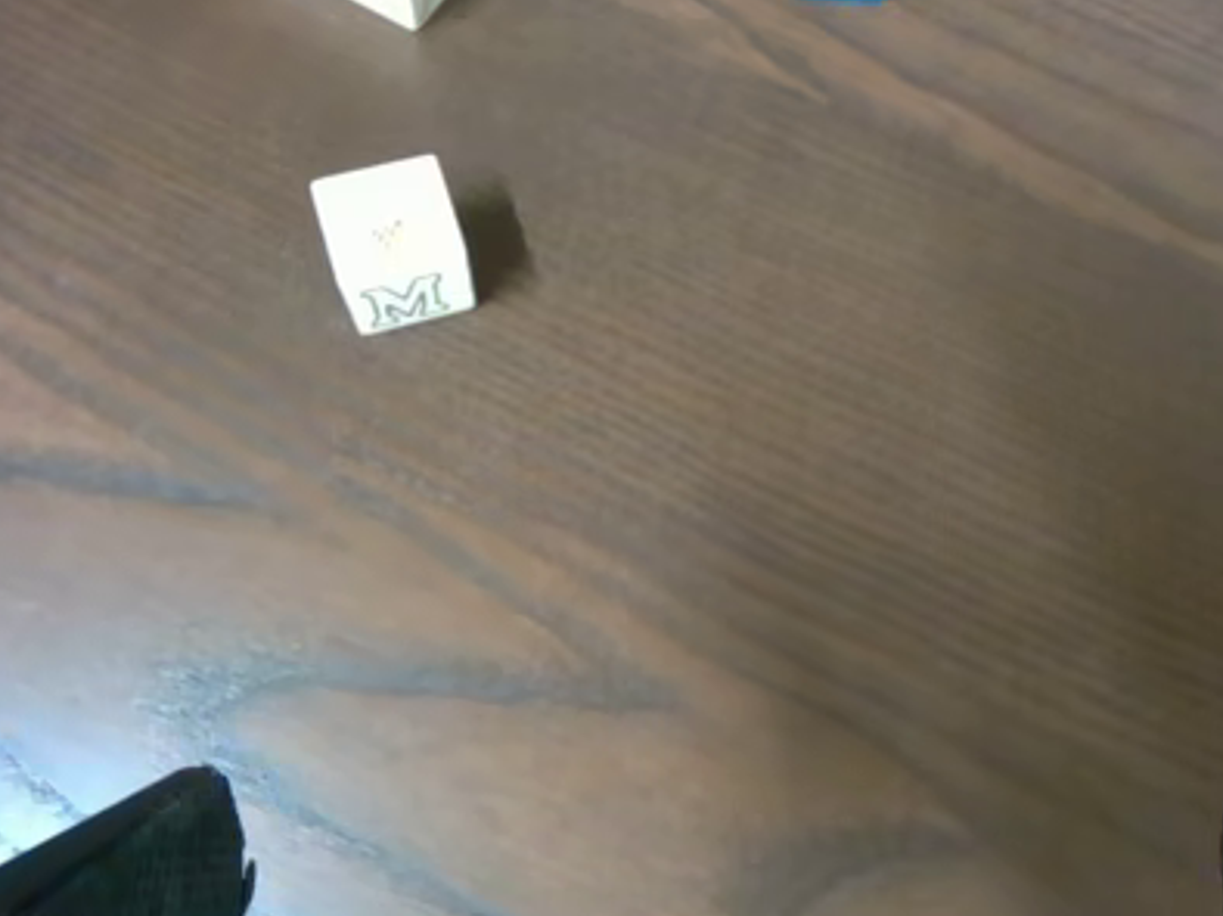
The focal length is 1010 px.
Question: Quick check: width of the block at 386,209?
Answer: approximately 3.0 centimetres

